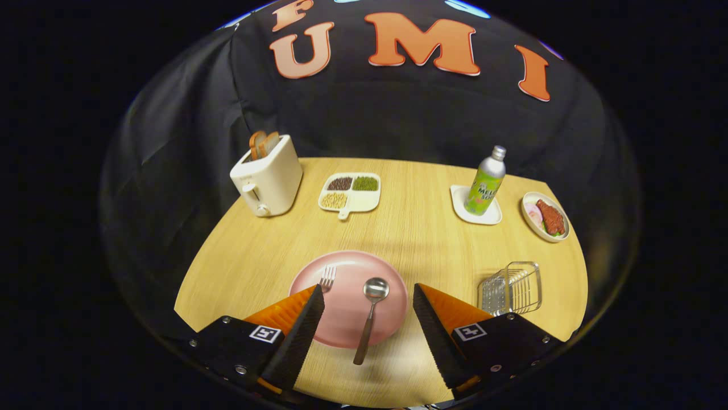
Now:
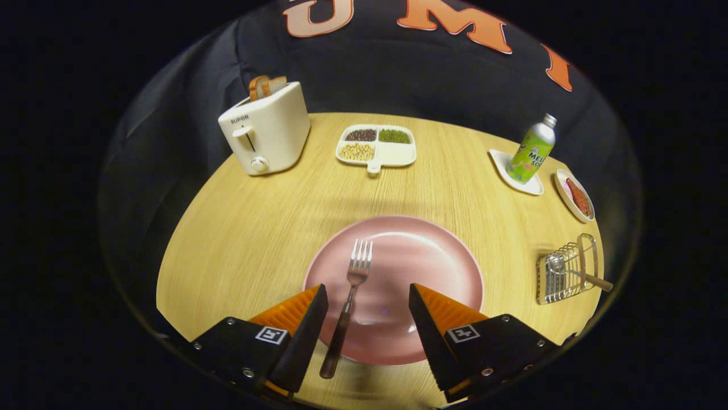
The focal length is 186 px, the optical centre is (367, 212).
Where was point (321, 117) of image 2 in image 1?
[312, 162]
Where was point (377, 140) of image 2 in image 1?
[351, 188]
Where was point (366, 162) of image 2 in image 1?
[339, 209]
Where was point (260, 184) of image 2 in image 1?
[265, 223]
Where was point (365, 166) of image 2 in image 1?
[338, 212]
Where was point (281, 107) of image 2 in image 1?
[276, 166]
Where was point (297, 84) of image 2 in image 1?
[287, 138]
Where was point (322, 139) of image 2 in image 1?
[311, 185]
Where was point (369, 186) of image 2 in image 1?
[340, 228]
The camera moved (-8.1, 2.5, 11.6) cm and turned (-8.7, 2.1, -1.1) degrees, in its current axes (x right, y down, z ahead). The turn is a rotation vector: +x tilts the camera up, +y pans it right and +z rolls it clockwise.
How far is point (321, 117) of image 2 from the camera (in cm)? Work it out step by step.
In image 1: (312, 162)
Lens distortion: too large to triangulate
Estimated depth ≈ 51.1 cm
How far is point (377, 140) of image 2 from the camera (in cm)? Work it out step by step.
In image 1: (351, 188)
Lens distortion: too large to triangulate
Estimated depth ≈ 37.1 cm
